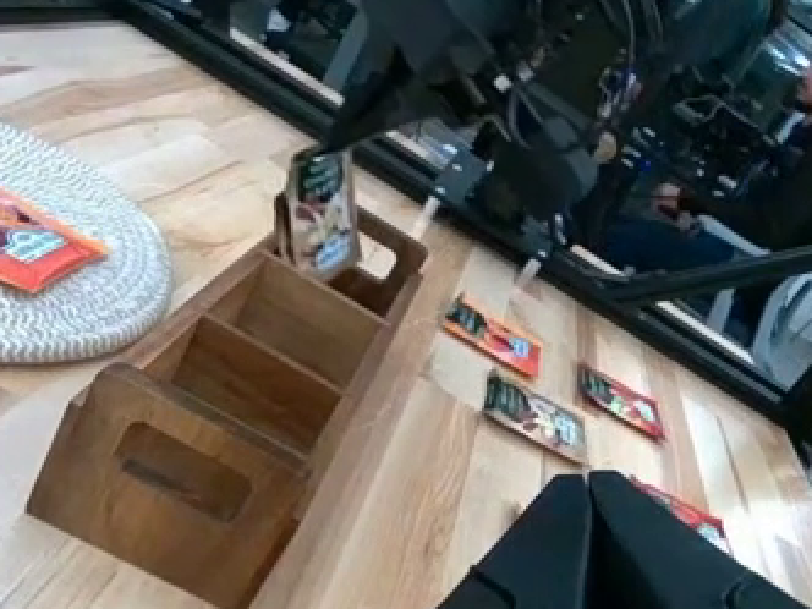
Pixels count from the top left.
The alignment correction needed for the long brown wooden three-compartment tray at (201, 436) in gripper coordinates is 106 mm left and 43 mm down.
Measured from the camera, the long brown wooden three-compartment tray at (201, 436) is 237 mm away.
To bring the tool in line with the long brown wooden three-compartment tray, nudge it left.
